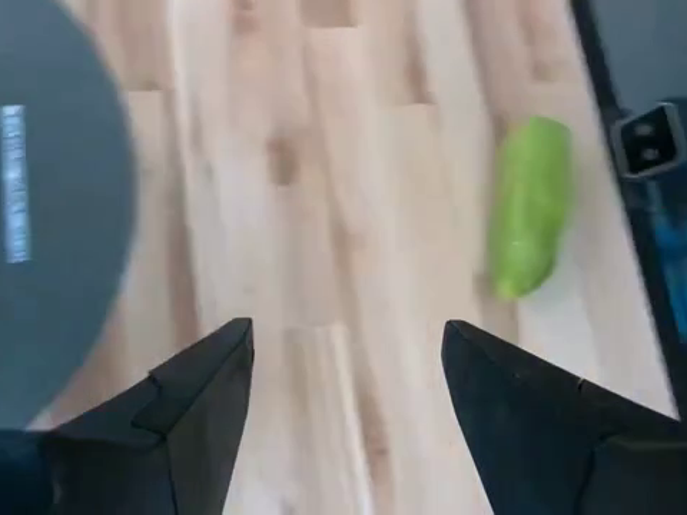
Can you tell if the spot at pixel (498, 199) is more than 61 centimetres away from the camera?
nope
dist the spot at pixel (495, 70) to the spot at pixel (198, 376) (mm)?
roughly 352 millimetres
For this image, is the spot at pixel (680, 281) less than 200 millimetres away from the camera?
nope
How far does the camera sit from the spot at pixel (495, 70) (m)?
roughly 0.355 metres
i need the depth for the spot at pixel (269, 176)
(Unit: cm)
roughly 29.9 centimetres
